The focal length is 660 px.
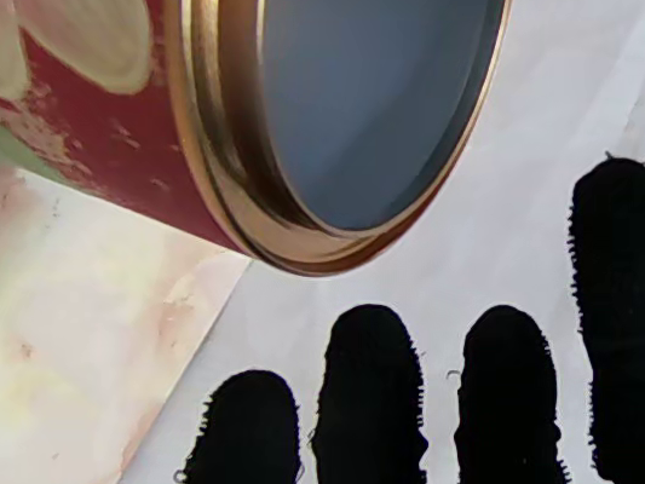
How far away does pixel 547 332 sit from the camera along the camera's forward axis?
309 mm

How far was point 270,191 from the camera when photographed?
10.5 cm

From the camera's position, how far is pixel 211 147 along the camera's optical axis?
96 millimetres

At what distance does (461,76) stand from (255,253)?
66mm

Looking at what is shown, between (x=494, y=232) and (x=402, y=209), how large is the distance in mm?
228

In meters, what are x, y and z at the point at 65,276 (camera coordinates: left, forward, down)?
(0.101, 0.312, 0.015)

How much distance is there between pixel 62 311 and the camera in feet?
1.04

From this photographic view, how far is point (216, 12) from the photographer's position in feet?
0.28

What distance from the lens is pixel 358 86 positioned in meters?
0.12

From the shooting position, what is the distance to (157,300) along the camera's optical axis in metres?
0.35

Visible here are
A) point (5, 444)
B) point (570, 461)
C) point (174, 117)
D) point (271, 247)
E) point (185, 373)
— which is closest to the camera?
point (174, 117)

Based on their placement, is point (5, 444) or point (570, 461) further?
point (5, 444)

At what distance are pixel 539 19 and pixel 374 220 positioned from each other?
0.36m

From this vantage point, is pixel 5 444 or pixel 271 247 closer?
pixel 271 247

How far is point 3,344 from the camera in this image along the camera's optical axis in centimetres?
29.9

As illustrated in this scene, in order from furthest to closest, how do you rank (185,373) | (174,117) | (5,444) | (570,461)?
(185,373) → (5,444) → (570,461) → (174,117)

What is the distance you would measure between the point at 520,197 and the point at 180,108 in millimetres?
297

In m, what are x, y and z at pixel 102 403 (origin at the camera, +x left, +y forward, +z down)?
(0.100, 0.348, 0.078)

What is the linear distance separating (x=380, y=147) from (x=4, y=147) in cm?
6.1

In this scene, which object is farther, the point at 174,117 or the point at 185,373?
the point at 185,373

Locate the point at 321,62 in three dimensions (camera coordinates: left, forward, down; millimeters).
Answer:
(-1, 107, -27)

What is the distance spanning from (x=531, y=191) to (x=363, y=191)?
25.6 cm

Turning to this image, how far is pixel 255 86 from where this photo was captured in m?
0.09
